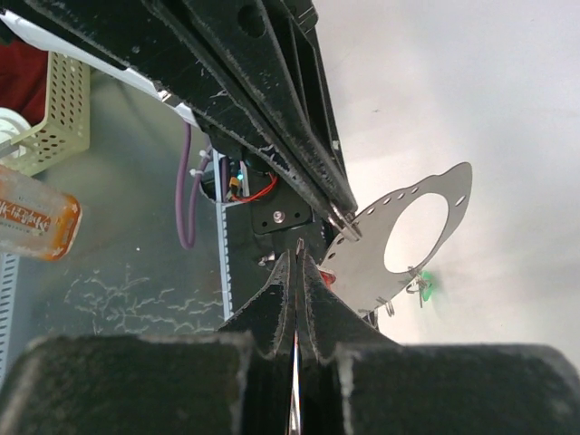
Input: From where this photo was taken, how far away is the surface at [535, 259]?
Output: around 35.0 centimeters
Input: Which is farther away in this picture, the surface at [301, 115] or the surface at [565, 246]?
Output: the surface at [565, 246]
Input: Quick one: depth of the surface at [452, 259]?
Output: around 37.5 centimeters
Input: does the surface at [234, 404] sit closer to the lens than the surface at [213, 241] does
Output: yep
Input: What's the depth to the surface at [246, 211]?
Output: around 47.0 centimeters
